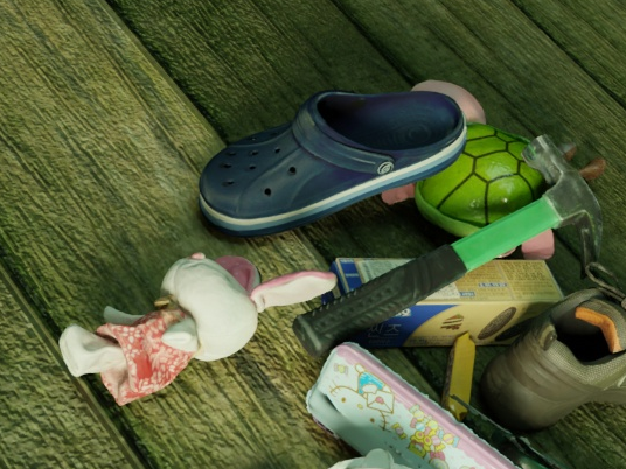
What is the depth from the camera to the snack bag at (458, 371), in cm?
90.2
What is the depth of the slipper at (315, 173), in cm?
94.6
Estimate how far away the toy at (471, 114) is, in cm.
103.3
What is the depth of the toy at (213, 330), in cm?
80.8
